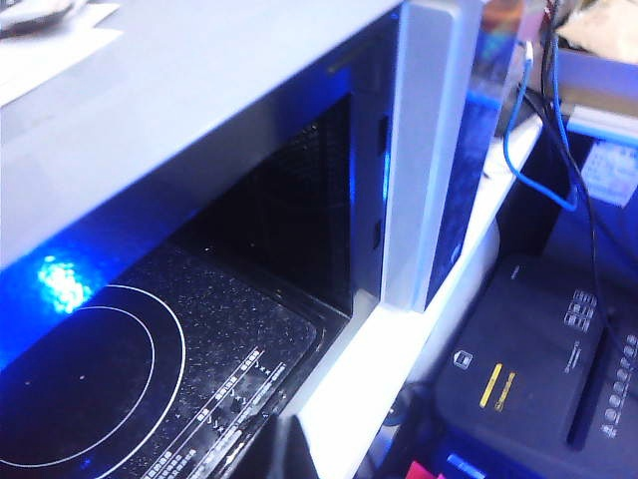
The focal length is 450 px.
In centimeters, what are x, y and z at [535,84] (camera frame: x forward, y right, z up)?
(62.0, 28.4, 21.3)

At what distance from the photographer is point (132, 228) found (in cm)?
12.8

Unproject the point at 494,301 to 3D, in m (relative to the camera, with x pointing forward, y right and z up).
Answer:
(0.699, 0.258, -0.094)

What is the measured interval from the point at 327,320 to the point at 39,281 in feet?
0.787

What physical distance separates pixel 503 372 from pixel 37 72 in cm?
62.5

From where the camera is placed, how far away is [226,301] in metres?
0.351

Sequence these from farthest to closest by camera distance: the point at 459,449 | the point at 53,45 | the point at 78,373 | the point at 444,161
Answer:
the point at 459,449
the point at 78,373
the point at 444,161
the point at 53,45

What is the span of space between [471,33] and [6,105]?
189mm

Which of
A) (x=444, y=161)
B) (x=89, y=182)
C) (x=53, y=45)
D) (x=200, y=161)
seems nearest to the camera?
(x=89, y=182)

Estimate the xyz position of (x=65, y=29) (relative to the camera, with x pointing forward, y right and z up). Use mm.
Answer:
(176, -101, 82)

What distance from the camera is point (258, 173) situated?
287 mm

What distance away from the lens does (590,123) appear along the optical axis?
1.948 feet

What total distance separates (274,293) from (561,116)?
49.2cm

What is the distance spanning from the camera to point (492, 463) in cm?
57.9

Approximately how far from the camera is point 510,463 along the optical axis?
0.557 metres

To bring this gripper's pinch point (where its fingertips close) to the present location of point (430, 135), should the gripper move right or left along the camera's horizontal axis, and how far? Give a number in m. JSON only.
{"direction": "right", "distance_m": 0.066}

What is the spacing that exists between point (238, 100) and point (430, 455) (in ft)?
2.033

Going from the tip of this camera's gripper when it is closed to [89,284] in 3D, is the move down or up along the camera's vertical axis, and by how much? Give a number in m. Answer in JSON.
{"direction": "up", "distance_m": 0.026}

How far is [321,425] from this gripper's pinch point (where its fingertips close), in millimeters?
252

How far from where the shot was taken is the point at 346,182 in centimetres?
24.8

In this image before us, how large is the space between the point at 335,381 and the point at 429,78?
22.5 cm

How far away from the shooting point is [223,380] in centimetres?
30.8

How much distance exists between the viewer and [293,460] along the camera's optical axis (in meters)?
0.079

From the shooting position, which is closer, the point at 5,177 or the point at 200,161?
the point at 5,177

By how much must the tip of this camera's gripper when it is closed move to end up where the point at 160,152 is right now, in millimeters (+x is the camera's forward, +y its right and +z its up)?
(31, -37, 62)

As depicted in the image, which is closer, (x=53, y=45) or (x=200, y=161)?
(x=200, y=161)

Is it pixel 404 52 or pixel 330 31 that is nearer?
pixel 330 31
